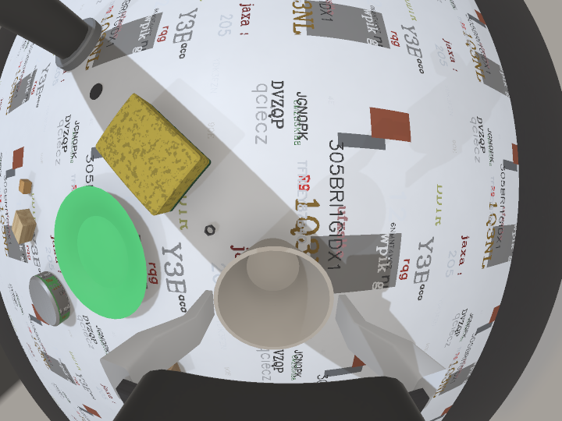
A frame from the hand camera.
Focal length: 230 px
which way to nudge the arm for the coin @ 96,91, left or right Left, as far as I can tell.
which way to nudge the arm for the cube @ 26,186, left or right Left, as far as I can tell.
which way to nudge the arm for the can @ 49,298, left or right Left, as far as I can tell.
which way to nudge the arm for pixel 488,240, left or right Right, as far as I can tell.
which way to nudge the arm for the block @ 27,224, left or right Left, as far as I can tell.
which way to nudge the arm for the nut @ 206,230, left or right Left, as far as I can tell.
